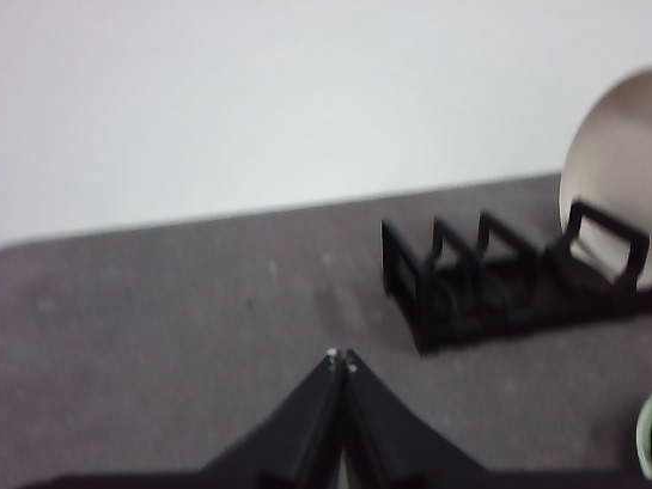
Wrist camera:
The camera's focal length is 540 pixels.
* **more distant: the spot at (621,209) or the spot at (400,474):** The spot at (621,209).
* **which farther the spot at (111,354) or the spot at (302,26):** The spot at (302,26).
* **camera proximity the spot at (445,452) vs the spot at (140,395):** The spot at (445,452).
